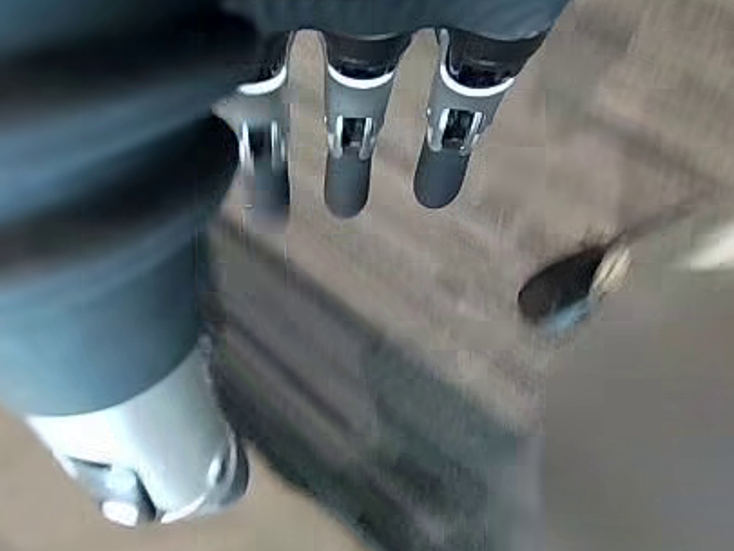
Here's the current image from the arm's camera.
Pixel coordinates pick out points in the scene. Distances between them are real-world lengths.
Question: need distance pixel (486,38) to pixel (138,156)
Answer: about 7.2 centimeters

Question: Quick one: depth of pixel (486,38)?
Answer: about 10.9 centimeters

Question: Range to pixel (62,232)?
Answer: about 6.7 centimeters

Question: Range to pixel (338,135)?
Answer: about 15.7 centimeters

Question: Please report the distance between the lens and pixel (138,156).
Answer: about 6.7 centimeters

